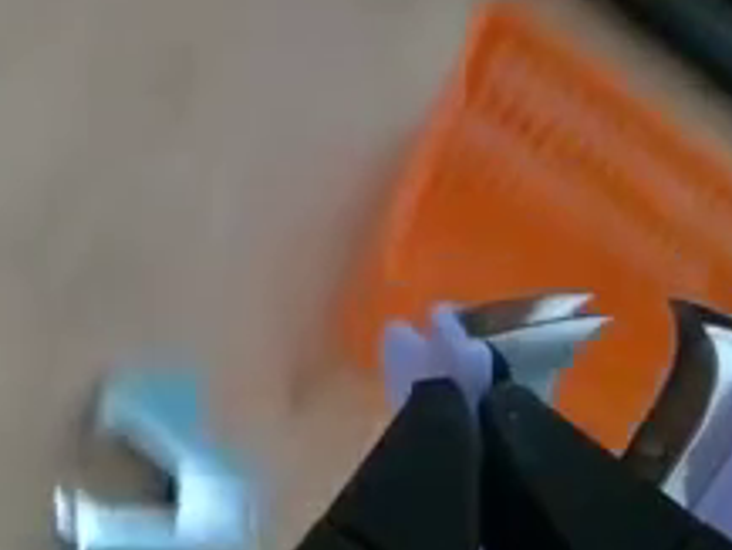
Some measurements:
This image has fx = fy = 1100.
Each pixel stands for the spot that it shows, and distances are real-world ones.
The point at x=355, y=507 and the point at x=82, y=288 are 21.9 cm apart.
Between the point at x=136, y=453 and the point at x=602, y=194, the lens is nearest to the point at x=136, y=453.
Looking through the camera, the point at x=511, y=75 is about 34.1 cm away.
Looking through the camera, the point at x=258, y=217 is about 32.0 cm away.
